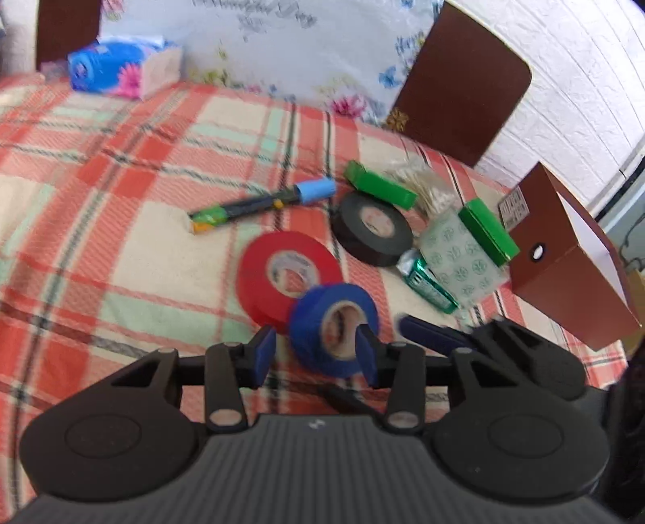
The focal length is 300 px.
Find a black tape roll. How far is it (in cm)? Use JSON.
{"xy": [368, 226], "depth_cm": 26.2}
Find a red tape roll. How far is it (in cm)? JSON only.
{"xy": [281, 264], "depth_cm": 20.5}
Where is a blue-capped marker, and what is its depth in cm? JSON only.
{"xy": [323, 188], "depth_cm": 26.9}
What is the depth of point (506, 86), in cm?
36.9
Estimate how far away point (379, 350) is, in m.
0.106
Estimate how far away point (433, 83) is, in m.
0.385
